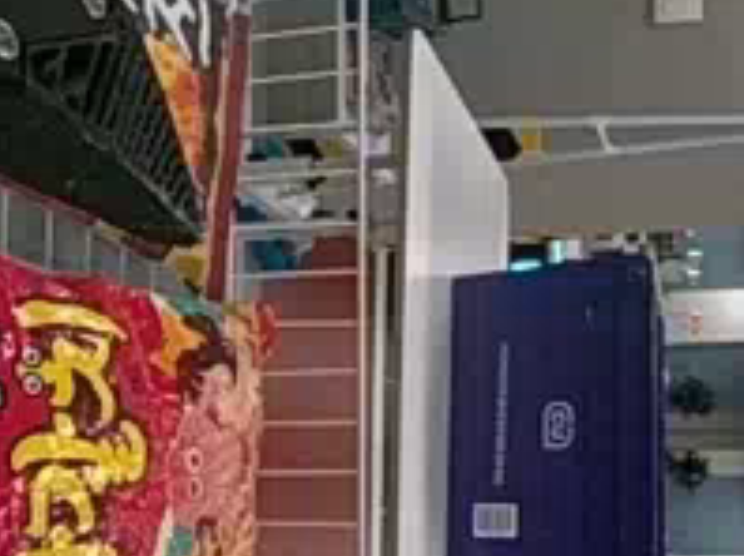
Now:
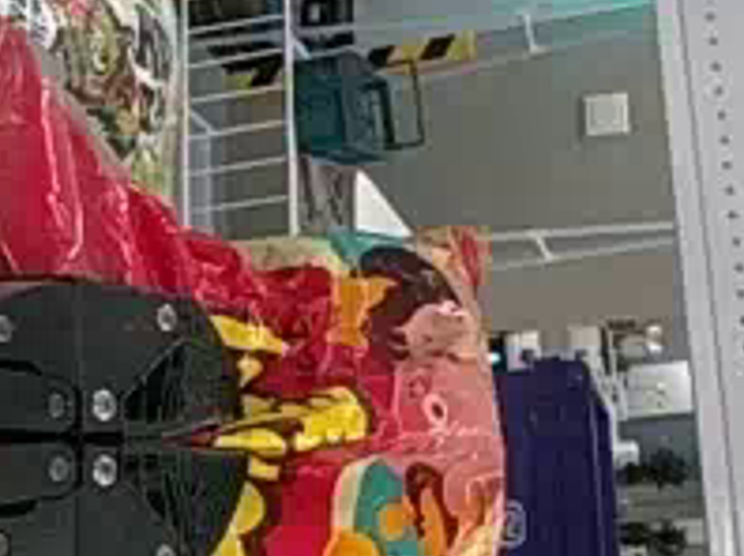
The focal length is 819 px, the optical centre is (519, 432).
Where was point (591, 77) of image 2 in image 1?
out of view
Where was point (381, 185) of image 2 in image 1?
[430, 67]
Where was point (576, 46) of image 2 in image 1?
out of view
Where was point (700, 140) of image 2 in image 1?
out of view
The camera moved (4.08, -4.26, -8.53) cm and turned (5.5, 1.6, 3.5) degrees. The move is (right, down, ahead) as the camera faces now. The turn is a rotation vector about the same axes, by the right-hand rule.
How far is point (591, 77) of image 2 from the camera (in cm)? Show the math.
In image 1: out of view, so can't triangulate
Depth by eye: about 235.4 cm
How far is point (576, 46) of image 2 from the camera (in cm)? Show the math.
In image 1: out of view, so can't triangulate
Depth by eye: about 238.8 cm
